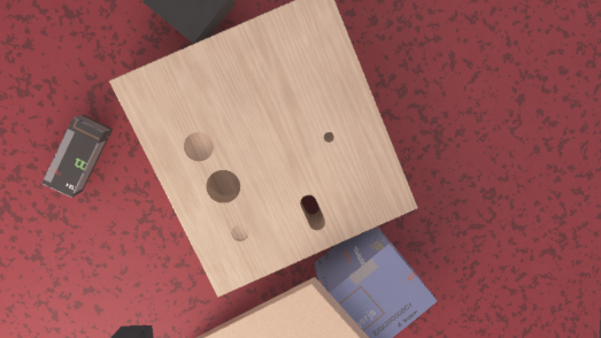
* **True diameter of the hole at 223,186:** 0.026 m
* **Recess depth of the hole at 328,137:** 0.011 m
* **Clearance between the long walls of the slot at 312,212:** 0.013 m
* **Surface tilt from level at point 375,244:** 90°
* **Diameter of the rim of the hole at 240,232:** 0.014 m
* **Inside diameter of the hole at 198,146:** 0.022 m
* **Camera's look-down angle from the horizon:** 79°
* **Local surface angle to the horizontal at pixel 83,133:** 0°
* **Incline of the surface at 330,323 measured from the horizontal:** 30°
